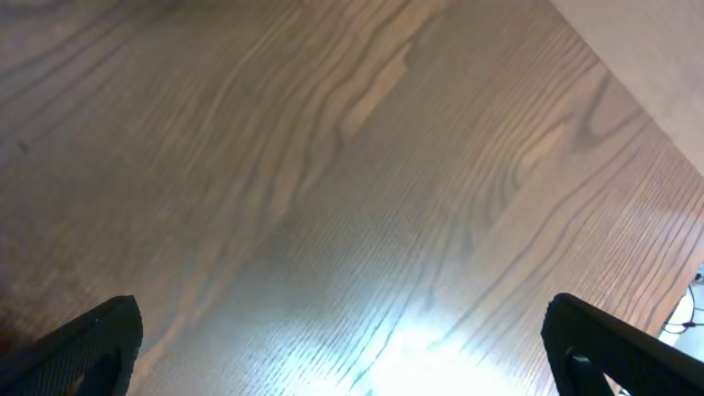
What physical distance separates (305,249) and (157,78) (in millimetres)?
205

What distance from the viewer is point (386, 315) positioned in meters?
0.37

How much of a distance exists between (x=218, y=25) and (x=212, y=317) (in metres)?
0.27

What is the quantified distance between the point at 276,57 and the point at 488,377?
40.5 centimetres

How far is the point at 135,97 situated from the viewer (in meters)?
0.31

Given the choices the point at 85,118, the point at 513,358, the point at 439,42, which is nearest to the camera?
the point at 85,118

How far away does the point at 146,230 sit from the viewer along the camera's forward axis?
0.32m

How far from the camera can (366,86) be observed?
0.36 meters

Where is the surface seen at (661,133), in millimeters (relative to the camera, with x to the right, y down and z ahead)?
(385, -77, 435)

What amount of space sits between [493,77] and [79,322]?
0.41m

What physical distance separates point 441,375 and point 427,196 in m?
0.19

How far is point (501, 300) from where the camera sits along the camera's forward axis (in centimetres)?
39.4

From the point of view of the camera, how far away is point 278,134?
0.34m

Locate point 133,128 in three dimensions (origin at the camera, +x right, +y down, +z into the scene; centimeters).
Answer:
(-19.0, -6.1, 31.3)

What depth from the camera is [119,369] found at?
84 mm

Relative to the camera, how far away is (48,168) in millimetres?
301

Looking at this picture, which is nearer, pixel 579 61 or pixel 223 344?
pixel 223 344

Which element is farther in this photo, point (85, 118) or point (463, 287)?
point (463, 287)

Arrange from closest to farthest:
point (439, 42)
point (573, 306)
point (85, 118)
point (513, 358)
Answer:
1. point (573, 306)
2. point (85, 118)
3. point (439, 42)
4. point (513, 358)

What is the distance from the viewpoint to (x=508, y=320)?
39.7 centimetres

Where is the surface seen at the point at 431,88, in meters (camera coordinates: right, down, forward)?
(0.086, -0.113, 0.371)

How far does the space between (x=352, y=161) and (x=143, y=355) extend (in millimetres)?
262

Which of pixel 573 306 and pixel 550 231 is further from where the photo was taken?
pixel 550 231
